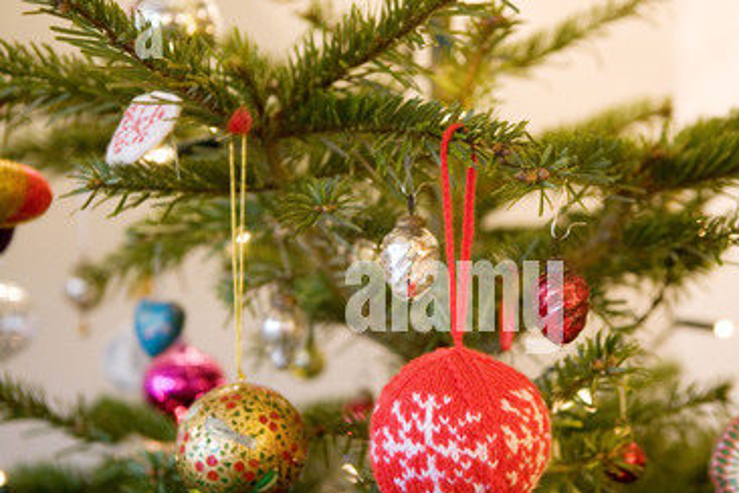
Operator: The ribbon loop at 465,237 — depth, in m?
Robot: 0.532
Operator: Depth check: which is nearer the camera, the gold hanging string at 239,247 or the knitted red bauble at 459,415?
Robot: knitted red bauble
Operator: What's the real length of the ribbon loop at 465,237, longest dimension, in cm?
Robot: 9.8
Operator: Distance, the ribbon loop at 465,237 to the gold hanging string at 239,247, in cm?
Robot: 19.4
